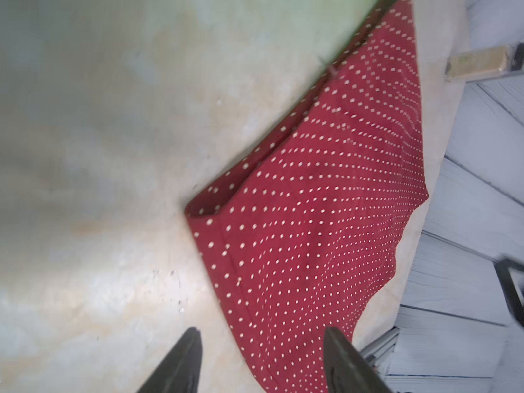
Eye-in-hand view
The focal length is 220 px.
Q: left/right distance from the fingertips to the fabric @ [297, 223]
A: Should be 0.046 metres right.
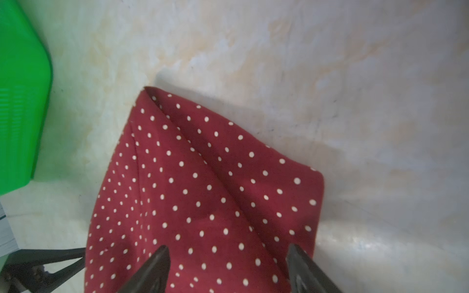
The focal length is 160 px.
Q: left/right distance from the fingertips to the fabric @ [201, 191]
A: Should be 0.024 metres left.
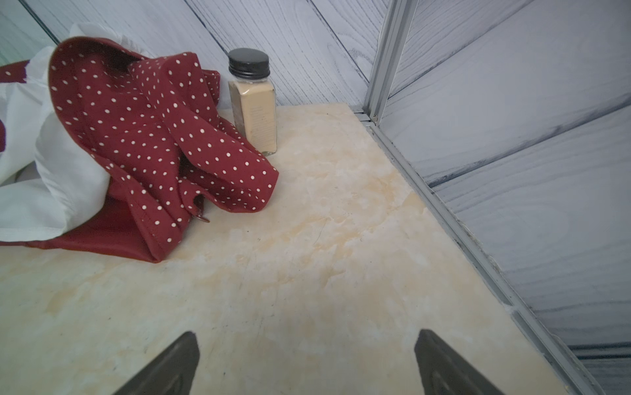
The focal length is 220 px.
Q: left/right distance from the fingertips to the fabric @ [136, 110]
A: Should be 0.162 metres left.
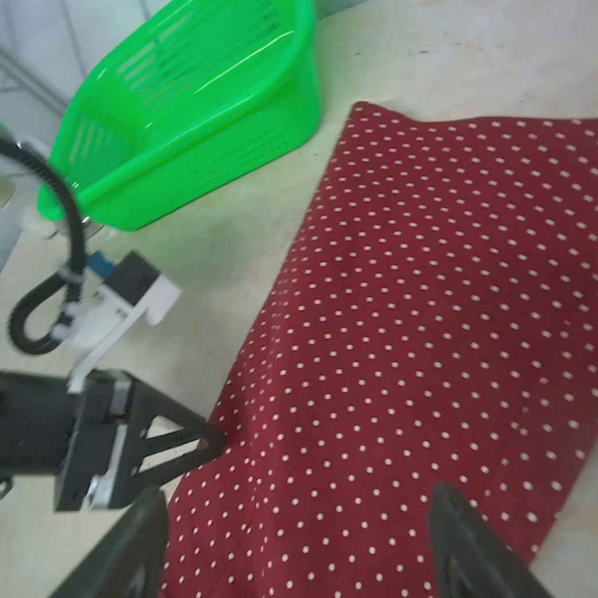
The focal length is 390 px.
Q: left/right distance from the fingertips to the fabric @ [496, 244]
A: Should be 0.121 metres right.
